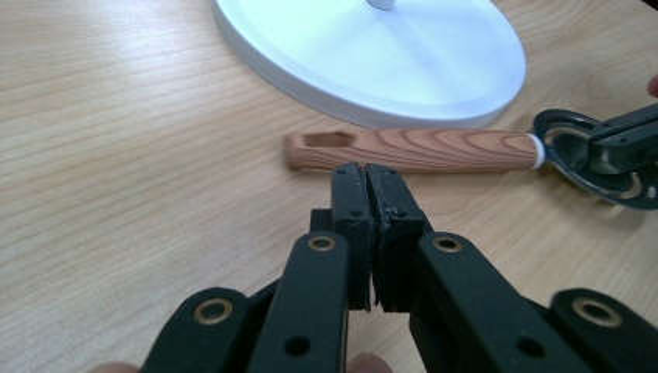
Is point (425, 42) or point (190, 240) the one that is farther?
point (425, 42)

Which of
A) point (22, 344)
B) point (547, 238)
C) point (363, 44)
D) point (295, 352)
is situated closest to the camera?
point (295, 352)

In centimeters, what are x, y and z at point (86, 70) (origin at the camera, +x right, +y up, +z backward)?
(-10.5, 5.0, -14.4)

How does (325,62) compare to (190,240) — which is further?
(325,62)

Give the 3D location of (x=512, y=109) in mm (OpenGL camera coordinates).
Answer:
(113, 48, -207)

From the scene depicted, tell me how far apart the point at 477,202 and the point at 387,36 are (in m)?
0.111

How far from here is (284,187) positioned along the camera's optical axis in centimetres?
13.7

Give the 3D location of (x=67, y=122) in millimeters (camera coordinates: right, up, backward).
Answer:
(-101, 25, -129)

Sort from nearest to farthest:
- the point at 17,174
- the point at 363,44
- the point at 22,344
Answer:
1. the point at 22,344
2. the point at 17,174
3. the point at 363,44

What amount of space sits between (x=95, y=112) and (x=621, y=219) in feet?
0.839

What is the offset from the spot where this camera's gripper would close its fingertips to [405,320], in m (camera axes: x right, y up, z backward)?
(0.017, -0.045, -0.007)

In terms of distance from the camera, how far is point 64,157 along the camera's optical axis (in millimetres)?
121

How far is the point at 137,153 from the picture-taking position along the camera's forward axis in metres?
0.129

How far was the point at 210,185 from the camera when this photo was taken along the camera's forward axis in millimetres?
129

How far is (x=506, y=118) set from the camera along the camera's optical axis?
200 mm

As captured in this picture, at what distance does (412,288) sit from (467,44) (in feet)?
0.648

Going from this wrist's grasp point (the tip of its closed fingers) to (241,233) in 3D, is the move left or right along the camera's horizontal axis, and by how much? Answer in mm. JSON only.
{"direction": "left", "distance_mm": 42}

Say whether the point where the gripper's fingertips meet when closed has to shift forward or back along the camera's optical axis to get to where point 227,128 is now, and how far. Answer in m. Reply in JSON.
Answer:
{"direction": "forward", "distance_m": 0.034}

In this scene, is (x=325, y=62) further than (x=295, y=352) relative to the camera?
Yes

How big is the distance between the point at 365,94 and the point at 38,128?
0.134 meters

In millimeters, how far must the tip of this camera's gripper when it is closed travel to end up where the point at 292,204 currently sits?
33

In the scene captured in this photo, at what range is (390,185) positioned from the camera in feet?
0.283

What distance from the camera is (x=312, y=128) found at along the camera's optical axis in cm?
15.8

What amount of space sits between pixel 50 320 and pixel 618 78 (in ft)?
1.231

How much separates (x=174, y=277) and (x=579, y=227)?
0.184m

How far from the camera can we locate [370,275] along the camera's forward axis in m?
0.075

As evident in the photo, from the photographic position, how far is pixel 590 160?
17.1cm
